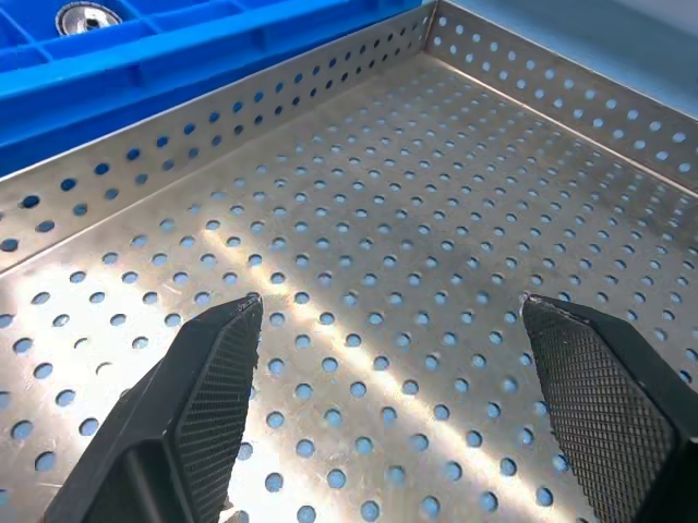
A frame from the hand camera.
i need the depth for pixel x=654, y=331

Maybe 229 millimetres.

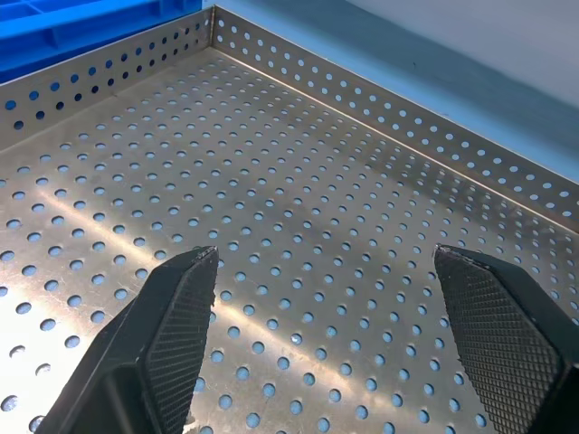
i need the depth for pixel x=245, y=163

Maybe 298 millimetres.

